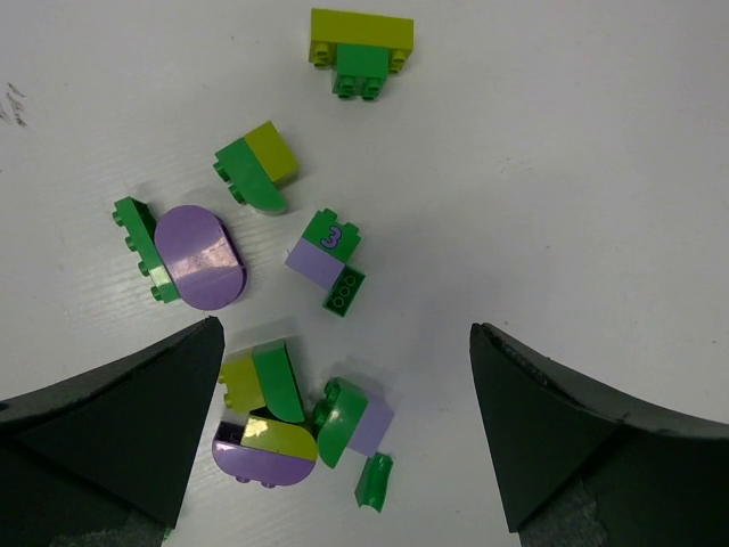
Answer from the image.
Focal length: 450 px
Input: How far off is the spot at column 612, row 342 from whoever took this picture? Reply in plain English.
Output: 0.339 m, roughly.
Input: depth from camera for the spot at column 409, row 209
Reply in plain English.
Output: The camera is 0.309 m from the spot at column 409, row 209.
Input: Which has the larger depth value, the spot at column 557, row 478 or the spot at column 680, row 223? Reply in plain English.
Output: The spot at column 680, row 223 sits farther back.
